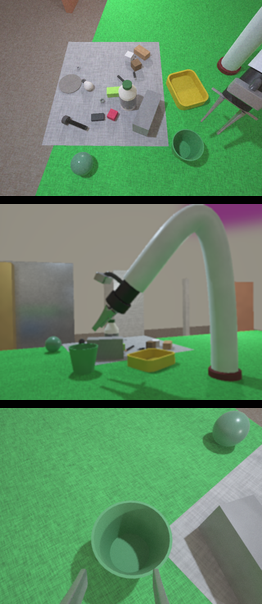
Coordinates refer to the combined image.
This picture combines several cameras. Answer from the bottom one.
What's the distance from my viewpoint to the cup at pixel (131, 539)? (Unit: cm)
I'd estimate 27.9 cm.
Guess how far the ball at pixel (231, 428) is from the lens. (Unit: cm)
I'd estimate 34.1 cm.
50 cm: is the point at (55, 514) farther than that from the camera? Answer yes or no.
No
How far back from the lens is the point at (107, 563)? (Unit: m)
The depth is 0.213 m.
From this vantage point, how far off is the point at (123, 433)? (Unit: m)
About 0.398 m.
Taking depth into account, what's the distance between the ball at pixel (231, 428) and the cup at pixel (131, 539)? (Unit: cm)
Close to 27.7 cm.
